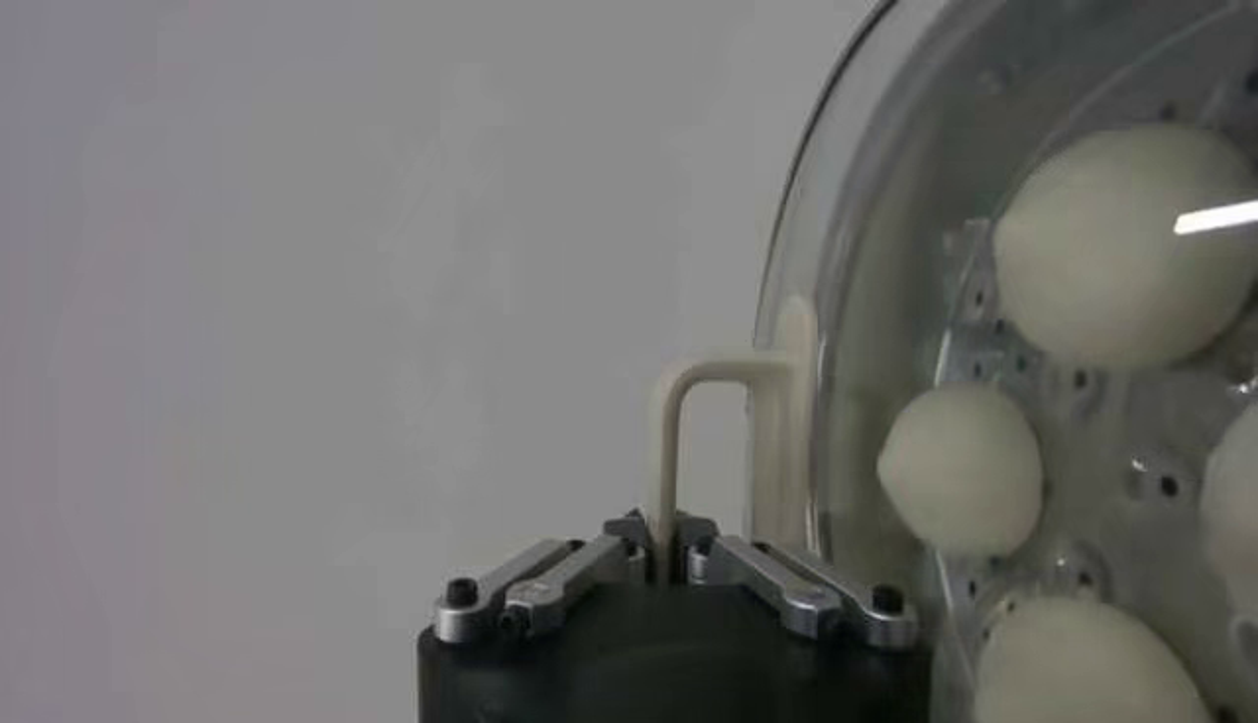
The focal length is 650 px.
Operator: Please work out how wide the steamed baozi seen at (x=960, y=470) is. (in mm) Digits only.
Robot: 66
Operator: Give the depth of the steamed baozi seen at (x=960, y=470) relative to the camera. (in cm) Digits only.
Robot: 26.8
